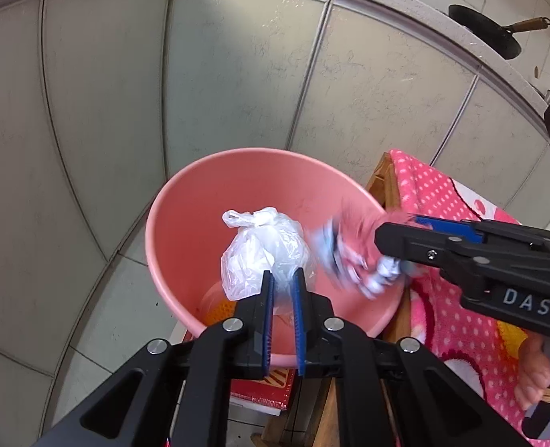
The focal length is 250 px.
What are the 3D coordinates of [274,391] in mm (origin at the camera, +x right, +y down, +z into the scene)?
(-3, 239, 293)

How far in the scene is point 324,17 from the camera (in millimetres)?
375

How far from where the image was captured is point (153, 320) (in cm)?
53.2

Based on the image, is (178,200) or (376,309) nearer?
(376,309)

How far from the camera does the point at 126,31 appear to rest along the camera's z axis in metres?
0.309

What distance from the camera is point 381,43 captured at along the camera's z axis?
38.7 centimetres

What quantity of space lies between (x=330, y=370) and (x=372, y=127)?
0.587 meters

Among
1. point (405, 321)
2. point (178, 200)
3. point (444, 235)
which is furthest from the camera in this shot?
point (178, 200)

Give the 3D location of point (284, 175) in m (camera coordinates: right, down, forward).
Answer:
(0.011, -0.055, 0.283)

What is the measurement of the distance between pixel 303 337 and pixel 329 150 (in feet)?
1.935

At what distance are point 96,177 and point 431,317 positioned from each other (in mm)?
592

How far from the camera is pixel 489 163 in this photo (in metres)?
0.496

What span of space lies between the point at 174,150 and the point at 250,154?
537 millimetres

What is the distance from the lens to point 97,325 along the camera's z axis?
473mm

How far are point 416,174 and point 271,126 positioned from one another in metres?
0.395

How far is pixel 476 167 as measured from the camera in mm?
520

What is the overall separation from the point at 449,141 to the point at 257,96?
0.509 metres

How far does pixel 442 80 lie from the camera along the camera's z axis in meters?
0.400

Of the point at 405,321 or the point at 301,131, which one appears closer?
the point at 405,321

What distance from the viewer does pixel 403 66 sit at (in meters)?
0.409

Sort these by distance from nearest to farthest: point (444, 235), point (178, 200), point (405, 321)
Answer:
point (444, 235) → point (405, 321) → point (178, 200)

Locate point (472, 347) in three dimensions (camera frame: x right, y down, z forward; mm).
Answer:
(173, 113, 145)

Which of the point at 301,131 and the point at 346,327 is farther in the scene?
the point at 301,131
